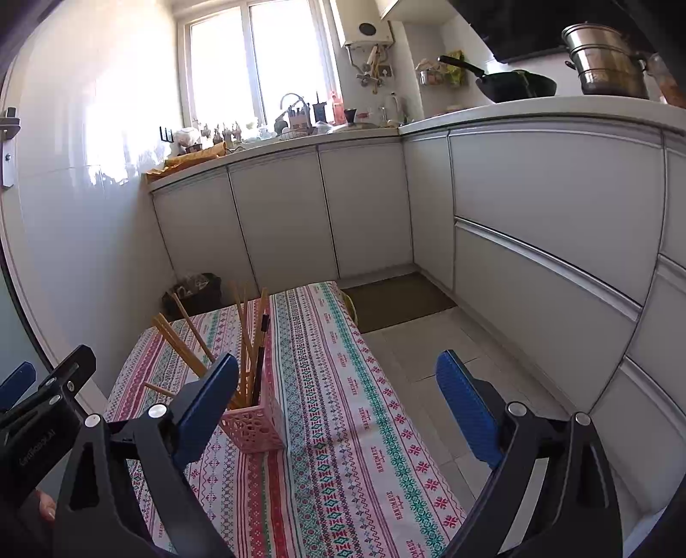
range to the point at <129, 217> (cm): 77
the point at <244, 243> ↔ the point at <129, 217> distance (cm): 54
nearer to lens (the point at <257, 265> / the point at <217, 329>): point at <217, 329>
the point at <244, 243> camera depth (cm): 114
